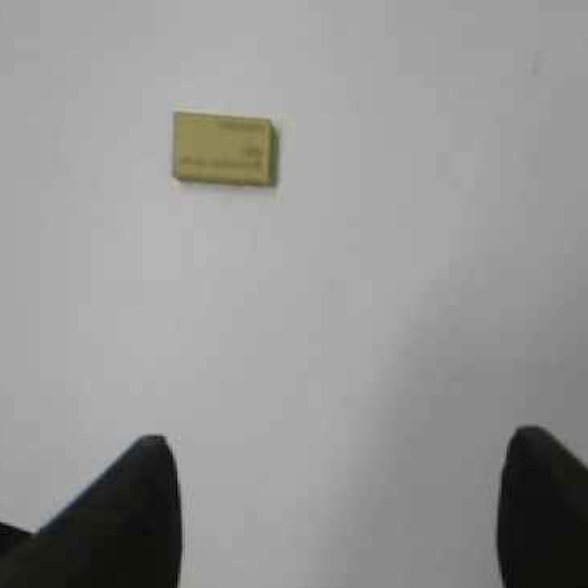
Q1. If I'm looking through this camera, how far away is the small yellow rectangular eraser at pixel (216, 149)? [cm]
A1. 25.3

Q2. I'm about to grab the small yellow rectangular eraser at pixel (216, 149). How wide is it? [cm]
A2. 2.1

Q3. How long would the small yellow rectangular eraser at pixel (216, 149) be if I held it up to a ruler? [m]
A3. 0.032

